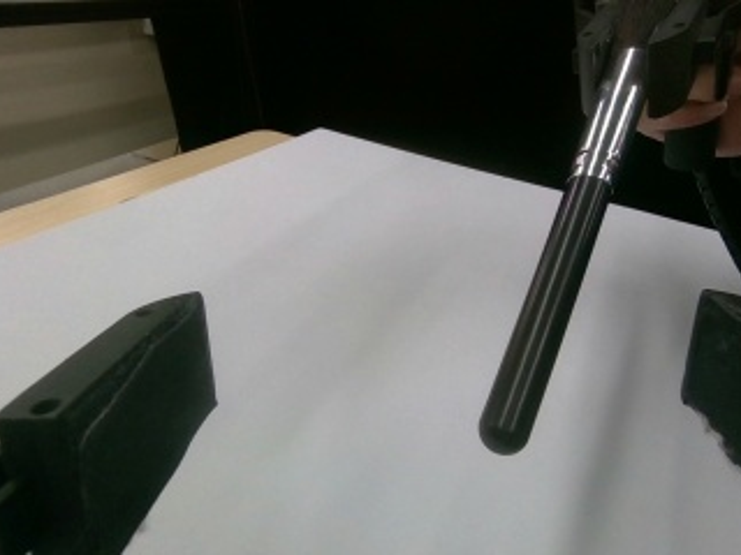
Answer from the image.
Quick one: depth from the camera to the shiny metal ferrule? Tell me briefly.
I'd say 13.8 centimetres.

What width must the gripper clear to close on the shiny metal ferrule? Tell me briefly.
Something like 1.2 centimetres.

